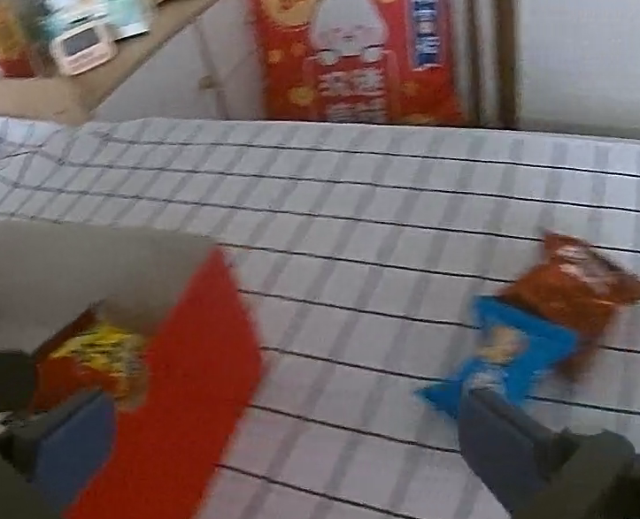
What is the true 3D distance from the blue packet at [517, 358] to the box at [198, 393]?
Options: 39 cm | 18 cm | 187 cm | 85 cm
18 cm
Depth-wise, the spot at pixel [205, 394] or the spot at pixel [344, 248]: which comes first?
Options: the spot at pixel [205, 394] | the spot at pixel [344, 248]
the spot at pixel [205, 394]
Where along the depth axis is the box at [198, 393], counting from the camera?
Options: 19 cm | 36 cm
36 cm
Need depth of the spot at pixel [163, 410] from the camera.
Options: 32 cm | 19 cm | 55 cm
32 cm
